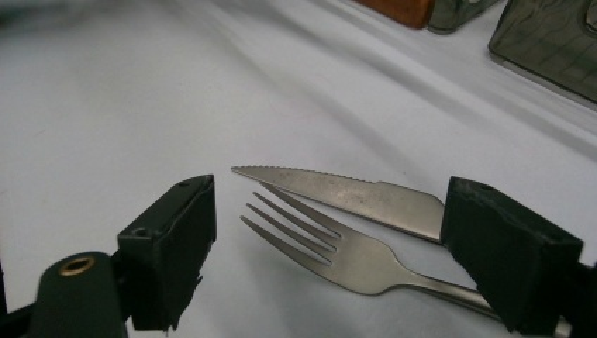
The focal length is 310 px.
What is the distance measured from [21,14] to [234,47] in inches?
9.34

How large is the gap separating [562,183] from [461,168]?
0.040m

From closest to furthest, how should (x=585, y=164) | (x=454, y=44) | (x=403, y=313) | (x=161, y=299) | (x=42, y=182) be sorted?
(x=161, y=299)
(x=403, y=313)
(x=585, y=164)
(x=42, y=182)
(x=454, y=44)

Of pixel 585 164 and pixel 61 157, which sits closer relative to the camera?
pixel 585 164

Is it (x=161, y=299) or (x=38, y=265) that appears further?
(x=38, y=265)

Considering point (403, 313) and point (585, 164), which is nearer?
point (403, 313)

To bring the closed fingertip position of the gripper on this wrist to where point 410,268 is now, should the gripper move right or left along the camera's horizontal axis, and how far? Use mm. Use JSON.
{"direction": "right", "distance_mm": 34}

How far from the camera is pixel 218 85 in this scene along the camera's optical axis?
0.195m

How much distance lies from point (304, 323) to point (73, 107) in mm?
200

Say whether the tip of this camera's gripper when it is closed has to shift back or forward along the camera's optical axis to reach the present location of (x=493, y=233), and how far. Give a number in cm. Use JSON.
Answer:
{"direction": "back", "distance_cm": 4.0}

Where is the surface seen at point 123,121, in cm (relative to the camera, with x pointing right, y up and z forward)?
(-10.7, 2.9, 18.6)

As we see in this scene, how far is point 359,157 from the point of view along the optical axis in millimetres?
150

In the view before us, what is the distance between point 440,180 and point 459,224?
0.055m

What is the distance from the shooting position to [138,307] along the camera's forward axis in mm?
61

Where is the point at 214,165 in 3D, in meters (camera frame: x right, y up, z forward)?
(-0.043, 0.002, 0.158)

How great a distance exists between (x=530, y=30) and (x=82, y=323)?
207mm

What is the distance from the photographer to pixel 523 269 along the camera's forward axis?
6.4 centimetres

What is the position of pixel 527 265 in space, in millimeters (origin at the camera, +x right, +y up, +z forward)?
(48, -20, 63)

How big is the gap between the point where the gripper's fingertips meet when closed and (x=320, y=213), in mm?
26

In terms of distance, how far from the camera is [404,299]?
4.36 inches

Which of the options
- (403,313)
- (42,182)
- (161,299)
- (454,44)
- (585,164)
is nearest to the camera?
(161,299)

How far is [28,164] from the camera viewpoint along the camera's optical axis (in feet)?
0.574

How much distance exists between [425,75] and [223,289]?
0.513 ft

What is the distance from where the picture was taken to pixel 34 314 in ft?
0.152

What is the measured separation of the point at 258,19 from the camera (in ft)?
0.773

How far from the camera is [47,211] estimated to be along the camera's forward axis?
0.505 ft

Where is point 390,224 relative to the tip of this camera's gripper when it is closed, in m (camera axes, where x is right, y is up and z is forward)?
(0.030, -0.017, 0.015)
